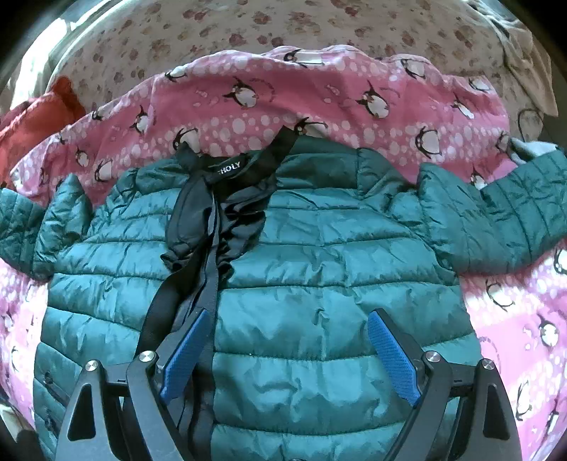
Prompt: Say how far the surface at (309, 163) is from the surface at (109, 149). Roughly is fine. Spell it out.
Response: thirty-seven centimetres

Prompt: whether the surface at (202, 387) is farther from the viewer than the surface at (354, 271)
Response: no

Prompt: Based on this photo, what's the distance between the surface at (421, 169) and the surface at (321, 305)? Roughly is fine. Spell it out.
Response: twenty-three centimetres

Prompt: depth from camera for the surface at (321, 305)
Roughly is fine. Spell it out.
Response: fourteen centimetres

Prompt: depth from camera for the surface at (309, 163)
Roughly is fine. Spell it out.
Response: twenty-six centimetres

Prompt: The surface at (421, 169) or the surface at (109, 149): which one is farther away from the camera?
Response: the surface at (109, 149)

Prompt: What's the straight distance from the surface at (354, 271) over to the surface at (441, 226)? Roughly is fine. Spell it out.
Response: ten centimetres

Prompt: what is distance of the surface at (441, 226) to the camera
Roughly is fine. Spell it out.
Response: sixteen centimetres

